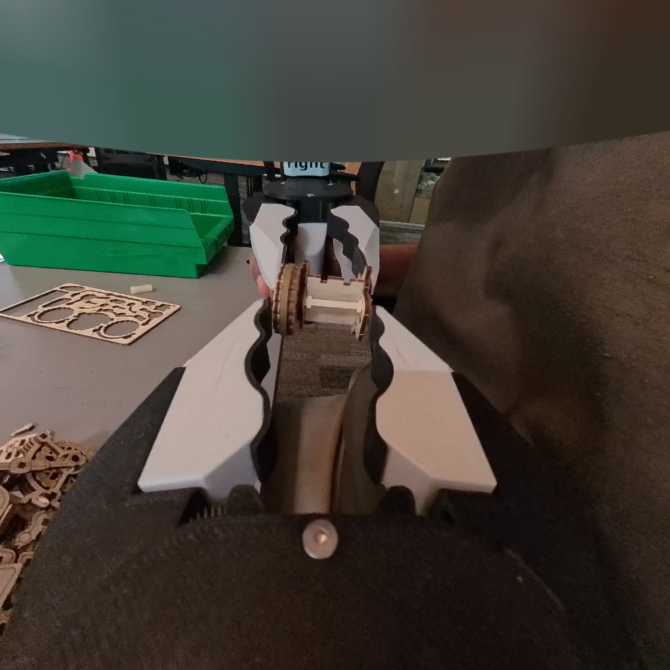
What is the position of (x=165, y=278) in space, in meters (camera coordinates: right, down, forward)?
(-0.252, -0.085, 0.439)

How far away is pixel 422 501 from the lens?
0.217ft

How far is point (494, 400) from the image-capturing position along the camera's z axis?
151 mm

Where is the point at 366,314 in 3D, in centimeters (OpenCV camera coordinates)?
(1.4, -0.9, 13.3)

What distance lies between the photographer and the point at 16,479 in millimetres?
154

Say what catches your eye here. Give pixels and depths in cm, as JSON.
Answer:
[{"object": "small wooden assembly", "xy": [334, 301], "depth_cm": 13.6}, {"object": "cut-out wooden sheet", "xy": [88, 313], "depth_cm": 33.9}, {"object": "green bin", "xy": [99, 224], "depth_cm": 38.7}]

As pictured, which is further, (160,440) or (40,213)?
(40,213)

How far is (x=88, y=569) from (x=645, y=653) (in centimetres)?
13.6

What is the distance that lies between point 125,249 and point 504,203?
0.461 metres

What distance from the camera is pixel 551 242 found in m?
0.121

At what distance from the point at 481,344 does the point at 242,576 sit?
15.1 centimetres

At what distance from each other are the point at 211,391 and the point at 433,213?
21.3 cm

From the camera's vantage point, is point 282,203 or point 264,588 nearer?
point 264,588

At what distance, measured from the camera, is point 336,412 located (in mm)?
354

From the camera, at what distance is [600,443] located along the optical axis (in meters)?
0.091

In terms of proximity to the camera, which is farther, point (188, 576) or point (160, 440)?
point (160, 440)

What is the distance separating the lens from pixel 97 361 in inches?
10.97

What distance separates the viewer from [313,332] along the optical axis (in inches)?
67.04
